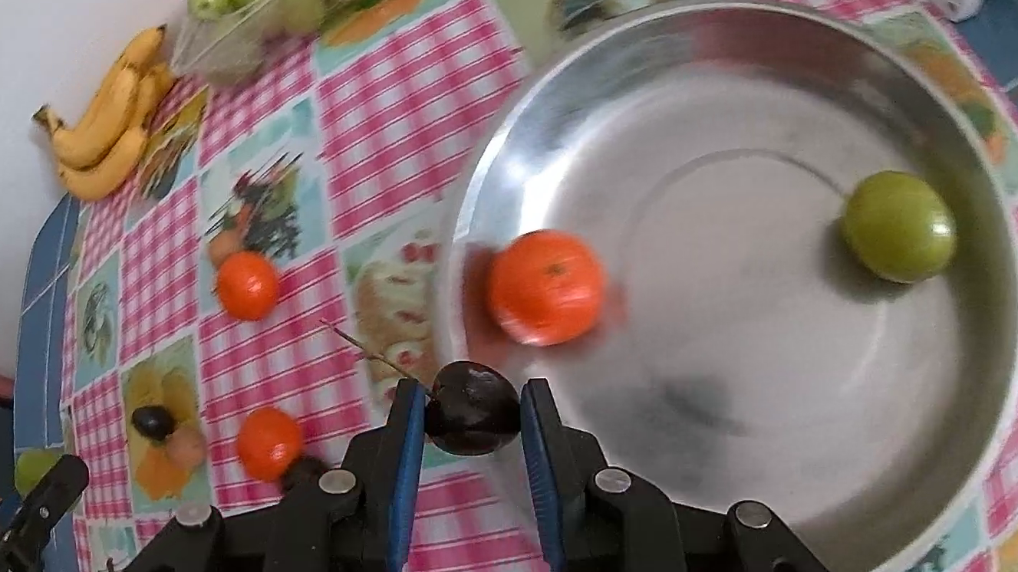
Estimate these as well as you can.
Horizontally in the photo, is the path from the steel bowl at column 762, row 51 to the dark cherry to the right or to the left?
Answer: left
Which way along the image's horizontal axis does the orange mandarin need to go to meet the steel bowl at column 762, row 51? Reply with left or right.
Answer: right
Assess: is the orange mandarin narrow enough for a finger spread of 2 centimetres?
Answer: no
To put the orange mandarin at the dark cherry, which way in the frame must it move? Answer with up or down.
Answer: down
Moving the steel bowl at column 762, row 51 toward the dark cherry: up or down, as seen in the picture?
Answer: down
